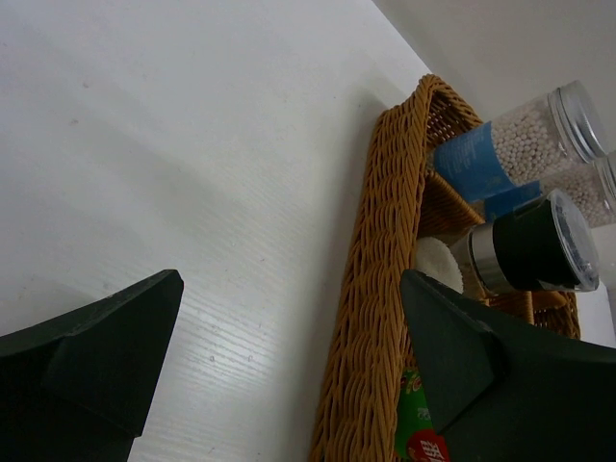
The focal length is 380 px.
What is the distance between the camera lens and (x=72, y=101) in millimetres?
196

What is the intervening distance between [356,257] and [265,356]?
0.331ft

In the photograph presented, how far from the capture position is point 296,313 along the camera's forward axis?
9.88 inches

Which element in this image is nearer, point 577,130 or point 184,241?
point 184,241

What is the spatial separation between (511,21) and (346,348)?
0.45 metres

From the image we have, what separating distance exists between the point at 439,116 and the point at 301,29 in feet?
0.52

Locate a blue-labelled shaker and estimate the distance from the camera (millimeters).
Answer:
(525,144), 268 millimeters

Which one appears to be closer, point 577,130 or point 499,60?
point 577,130

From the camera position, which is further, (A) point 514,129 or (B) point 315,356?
(A) point 514,129

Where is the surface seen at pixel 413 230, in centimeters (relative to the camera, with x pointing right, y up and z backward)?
(7.7, 0.4, -25.7)

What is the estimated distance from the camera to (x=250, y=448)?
207mm

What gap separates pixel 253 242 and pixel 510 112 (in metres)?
0.22

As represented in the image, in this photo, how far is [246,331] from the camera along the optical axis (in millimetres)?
224

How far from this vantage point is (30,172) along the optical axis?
0.17 meters

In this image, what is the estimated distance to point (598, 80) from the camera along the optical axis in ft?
1.56

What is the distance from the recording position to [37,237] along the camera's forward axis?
17.0 cm

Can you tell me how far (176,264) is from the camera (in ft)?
0.68

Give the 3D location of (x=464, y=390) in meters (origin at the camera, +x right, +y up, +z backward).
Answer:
(0.040, -0.038, -0.092)

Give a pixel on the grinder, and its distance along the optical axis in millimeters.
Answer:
[534, 250], 212 millimeters
